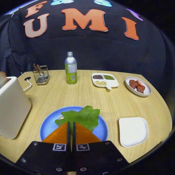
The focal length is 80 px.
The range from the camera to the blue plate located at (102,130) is 21.3 centimetres.
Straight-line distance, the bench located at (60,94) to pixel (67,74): 13.2 centimetres.
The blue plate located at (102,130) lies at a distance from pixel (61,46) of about 70.3 centimetres.
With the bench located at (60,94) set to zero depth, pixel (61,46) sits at 20.8 centimetres.
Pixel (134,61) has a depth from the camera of 63.4 centimetres.
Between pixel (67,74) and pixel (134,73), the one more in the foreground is pixel (67,74).
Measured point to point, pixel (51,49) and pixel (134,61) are 77.1 centimetres apart.
